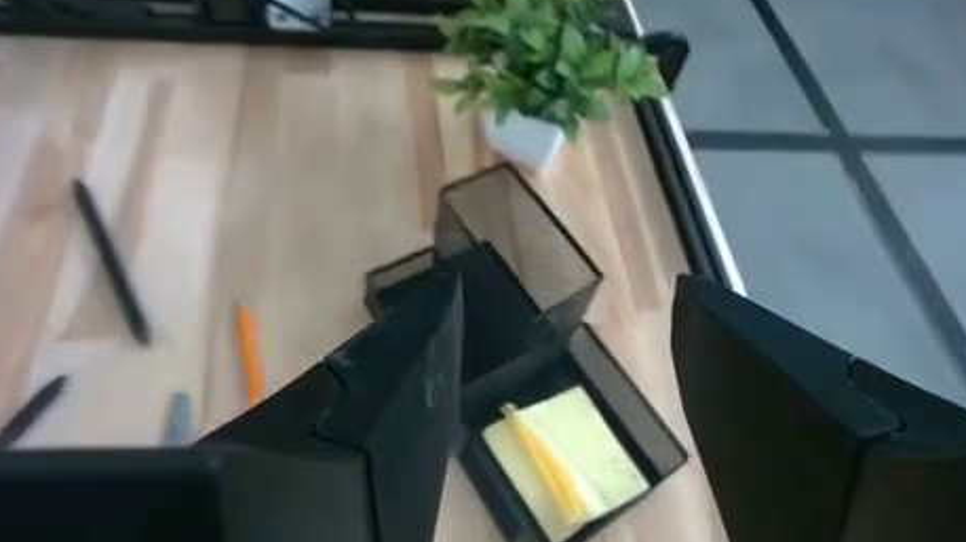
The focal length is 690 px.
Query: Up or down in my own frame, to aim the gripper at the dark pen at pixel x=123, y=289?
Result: down
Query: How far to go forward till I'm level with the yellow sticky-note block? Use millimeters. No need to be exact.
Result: 263 millimeters
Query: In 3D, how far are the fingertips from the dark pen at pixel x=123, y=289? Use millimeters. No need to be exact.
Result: 426 millimeters
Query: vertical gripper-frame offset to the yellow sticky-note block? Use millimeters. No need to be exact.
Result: down 237 millimeters
